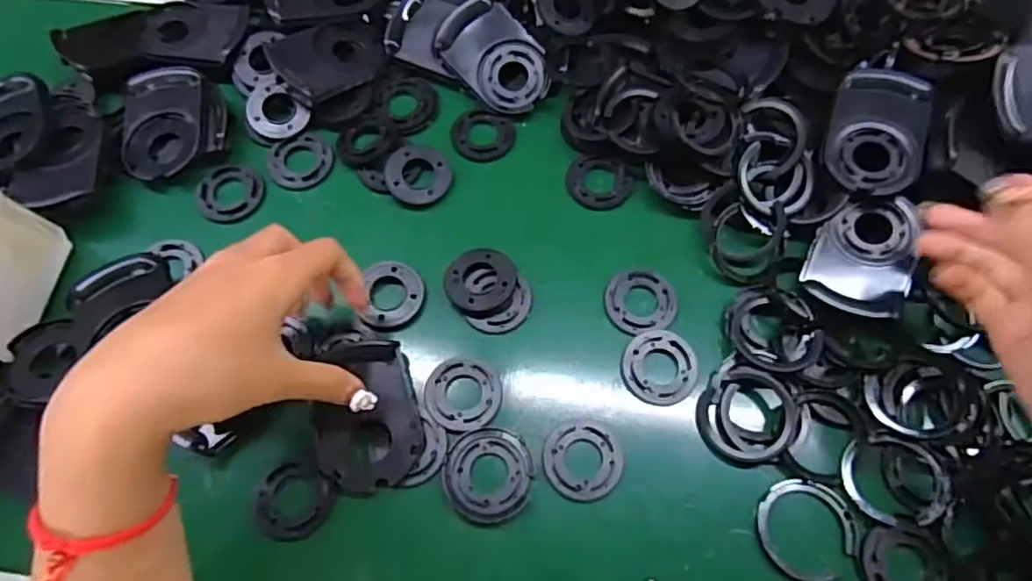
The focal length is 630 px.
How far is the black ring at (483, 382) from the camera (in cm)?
36.6
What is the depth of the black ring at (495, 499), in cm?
34.6
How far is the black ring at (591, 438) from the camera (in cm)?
35.0
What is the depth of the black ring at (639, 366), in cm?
37.2
